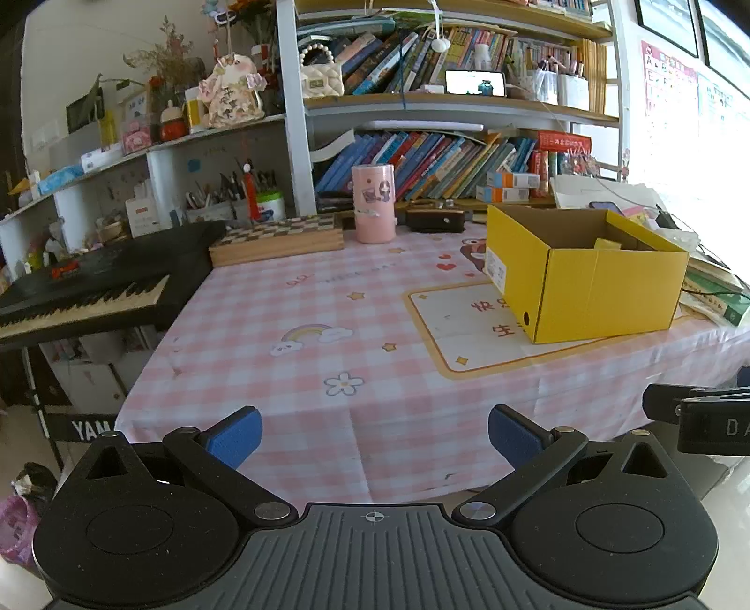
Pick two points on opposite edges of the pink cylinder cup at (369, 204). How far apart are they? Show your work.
Actual size ≈ 8.2 cm
Edge pixels: (354, 205), (394, 203)
Size in the image = √((394 - 354)² + (205 - 203)²) = 40 px
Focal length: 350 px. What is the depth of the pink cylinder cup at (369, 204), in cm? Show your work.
Depth = focal length · actual size / size in the image = 350 · 8.2 / 40 = 71.7 cm
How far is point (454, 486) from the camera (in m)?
0.415
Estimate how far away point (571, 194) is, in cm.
72.9
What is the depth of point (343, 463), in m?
0.360
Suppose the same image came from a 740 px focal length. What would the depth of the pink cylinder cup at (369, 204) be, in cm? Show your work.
Depth = focal length · actual size / size in the image = 740 · 8.2 / 40 = 151.7 cm
